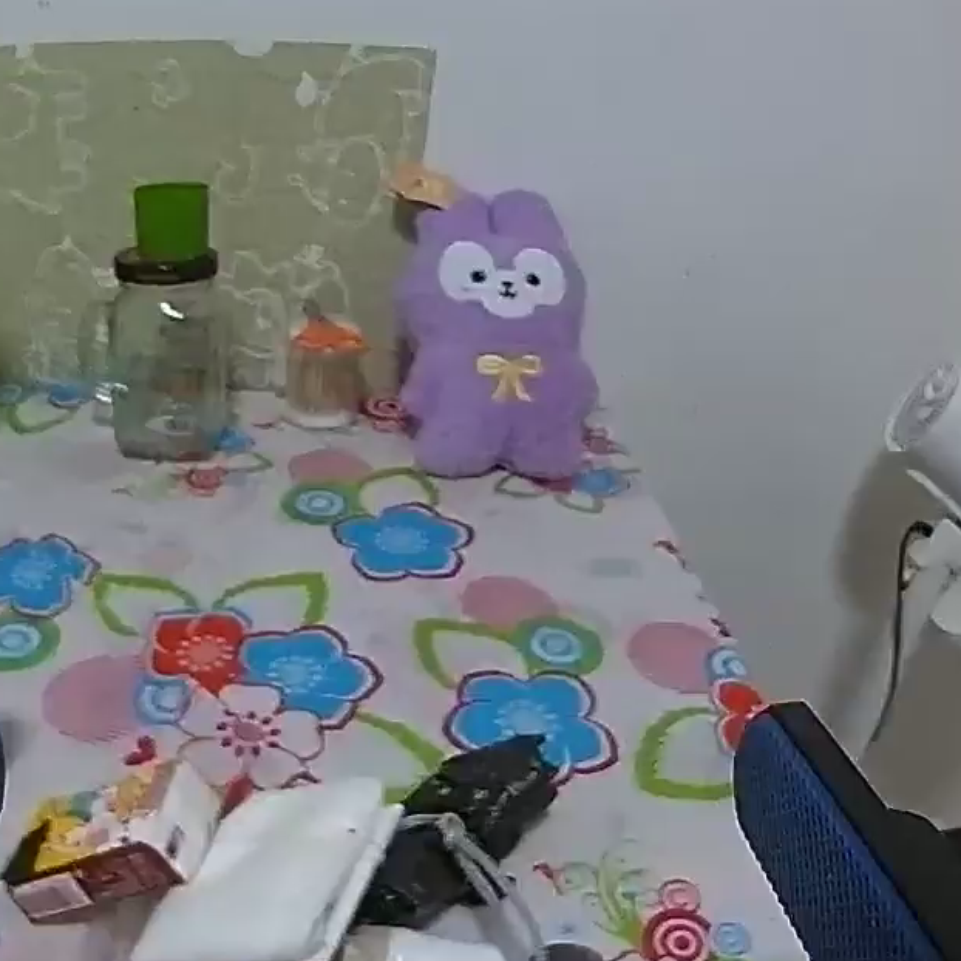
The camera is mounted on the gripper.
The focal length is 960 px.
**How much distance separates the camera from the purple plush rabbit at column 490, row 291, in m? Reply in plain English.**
The purple plush rabbit at column 490, row 291 lies at roughly 0.655 m from the camera.

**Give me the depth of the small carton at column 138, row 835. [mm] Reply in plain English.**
The camera is separated from the small carton at column 138, row 835 by 286 mm.

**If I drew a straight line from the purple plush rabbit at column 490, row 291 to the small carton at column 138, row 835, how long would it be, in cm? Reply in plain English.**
The distance separating the purple plush rabbit at column 490, row 291 and the small carton at column 138, row 835 is roughly 46.5 cm.

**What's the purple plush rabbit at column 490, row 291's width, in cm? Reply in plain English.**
The real-world width of the purple plush rabbit at column 490, row 291 is close to 12.1 cm.

